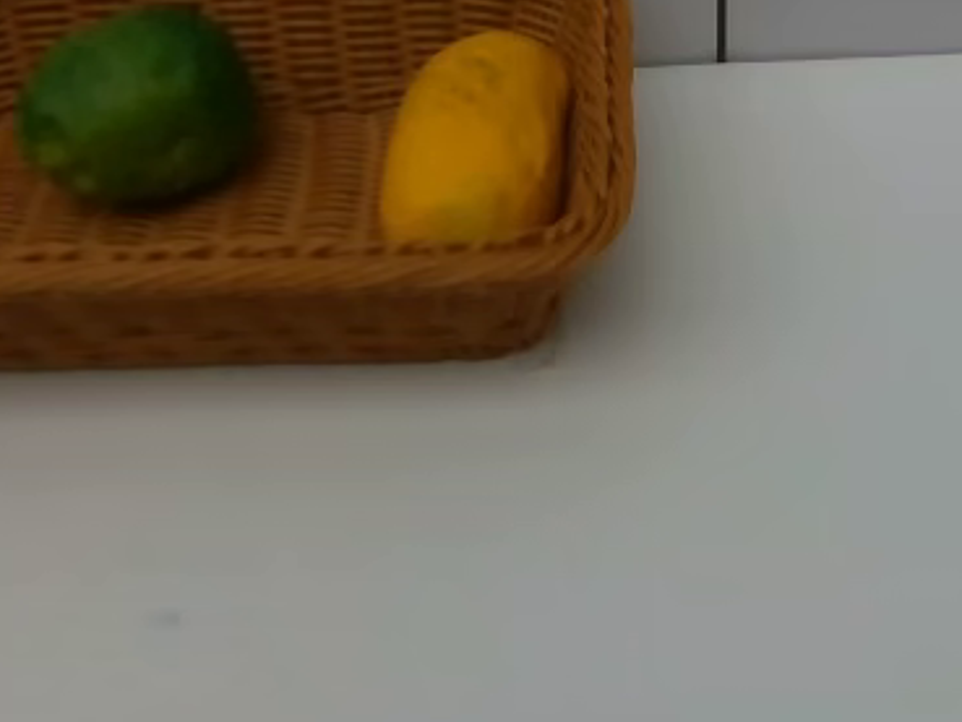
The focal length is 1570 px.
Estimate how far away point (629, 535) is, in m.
0.480
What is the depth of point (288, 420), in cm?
51.9
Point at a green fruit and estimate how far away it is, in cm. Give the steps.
Location: (139, 108)
Opposite edges: (21, 148), (249, 72)
Apparent size = sqrt((249 - 21)^2 + (148 - 72)^2) = 240 px
True size ≈ 8.3 cm
Distance = focal length * true size / apparent size = 1570 * 8.3 / 240 = 54.3 cm
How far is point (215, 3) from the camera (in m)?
0.603
